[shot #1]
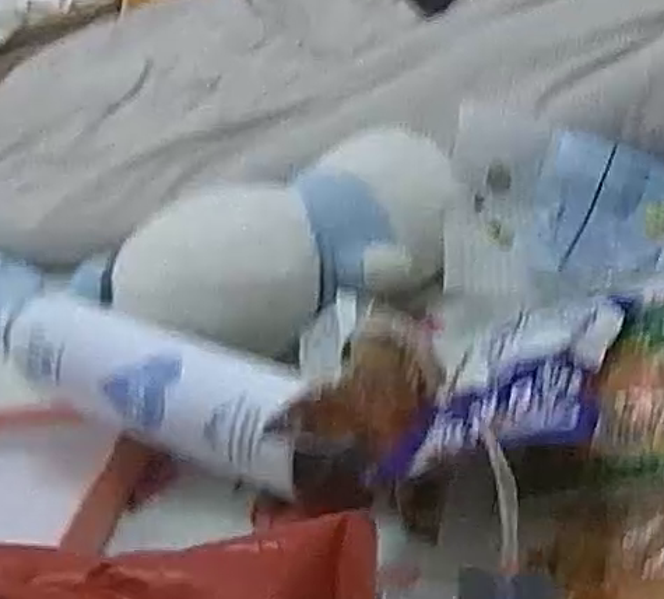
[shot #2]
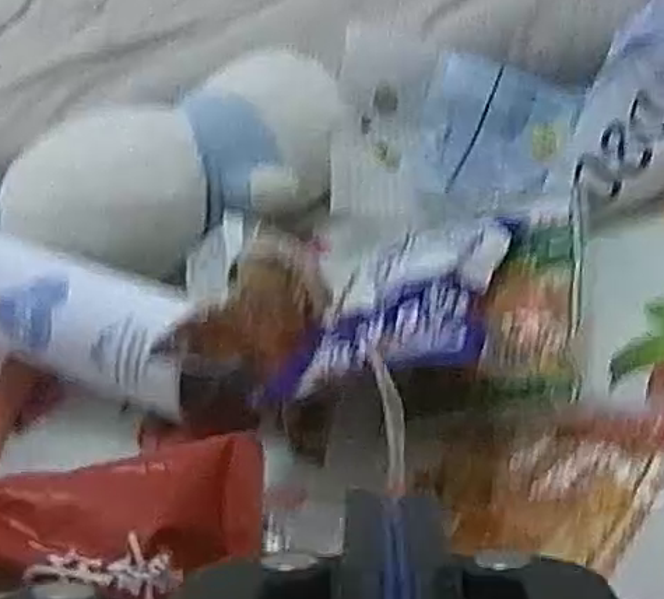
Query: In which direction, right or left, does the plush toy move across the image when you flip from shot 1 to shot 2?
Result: left
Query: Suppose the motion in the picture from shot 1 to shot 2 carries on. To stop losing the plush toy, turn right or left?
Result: left
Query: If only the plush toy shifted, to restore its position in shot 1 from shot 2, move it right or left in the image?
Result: right
